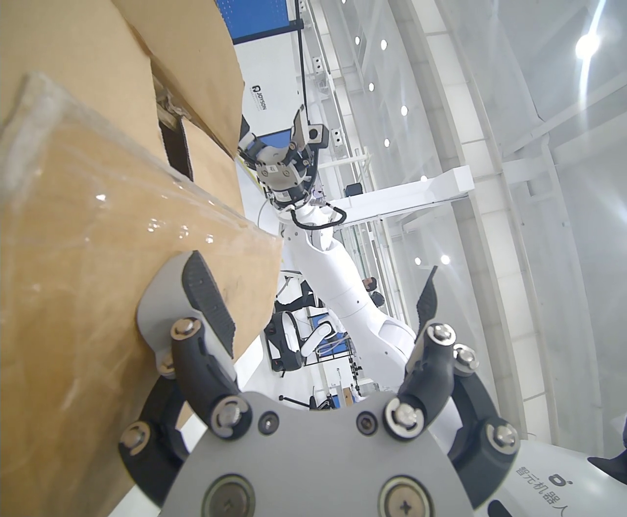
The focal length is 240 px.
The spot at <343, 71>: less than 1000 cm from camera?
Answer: Yep.
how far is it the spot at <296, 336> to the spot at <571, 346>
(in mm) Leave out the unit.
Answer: 5965
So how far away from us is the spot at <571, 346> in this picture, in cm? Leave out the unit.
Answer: 456.6
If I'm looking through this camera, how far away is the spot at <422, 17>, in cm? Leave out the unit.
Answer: 582.3
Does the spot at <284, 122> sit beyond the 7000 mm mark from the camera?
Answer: Nope.
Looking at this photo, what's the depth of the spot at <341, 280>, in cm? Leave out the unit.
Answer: 46.2
